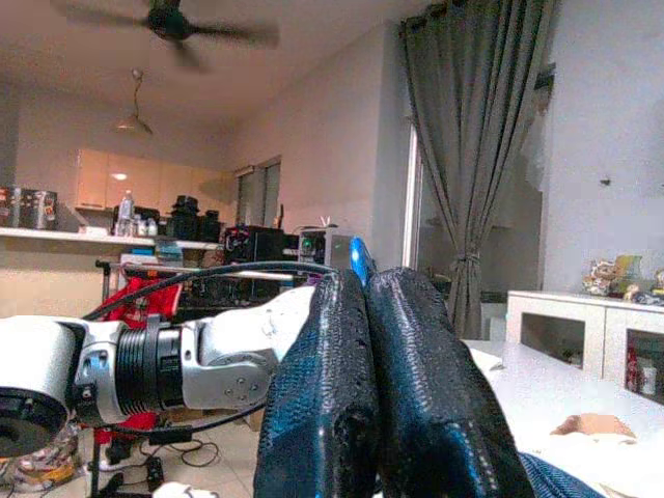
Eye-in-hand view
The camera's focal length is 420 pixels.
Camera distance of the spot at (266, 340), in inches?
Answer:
10.4 in.
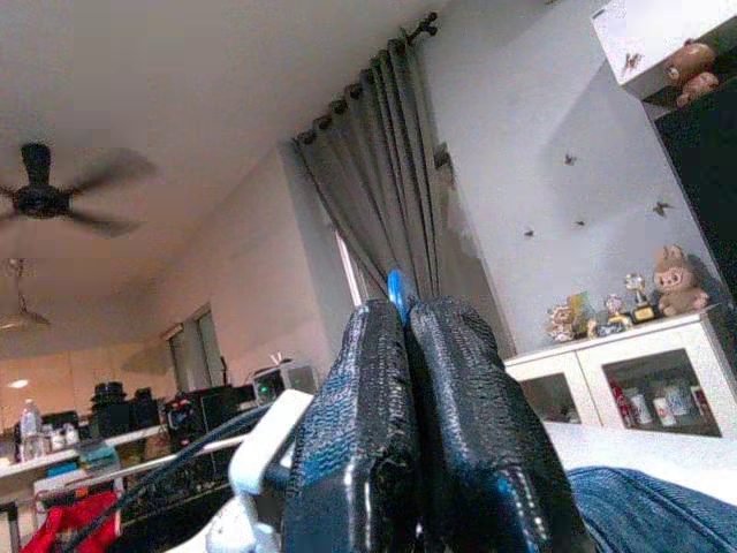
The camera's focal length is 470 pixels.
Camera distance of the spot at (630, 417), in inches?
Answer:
49.7 in.
